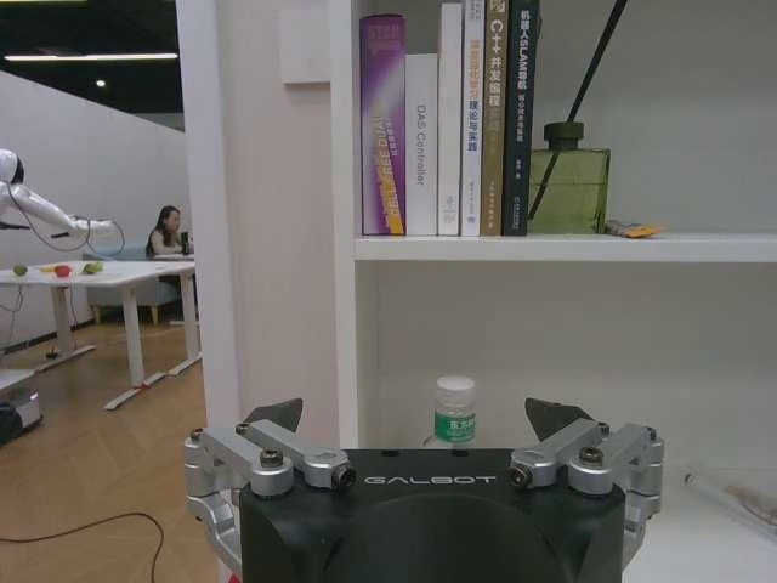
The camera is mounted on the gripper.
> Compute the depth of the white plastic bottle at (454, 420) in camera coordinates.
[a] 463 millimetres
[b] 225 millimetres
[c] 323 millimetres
a
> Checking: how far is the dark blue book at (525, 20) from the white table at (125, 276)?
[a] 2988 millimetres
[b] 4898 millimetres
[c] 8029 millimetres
a
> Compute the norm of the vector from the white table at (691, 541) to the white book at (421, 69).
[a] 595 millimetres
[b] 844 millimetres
a
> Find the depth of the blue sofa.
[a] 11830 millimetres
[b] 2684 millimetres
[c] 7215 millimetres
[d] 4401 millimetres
d
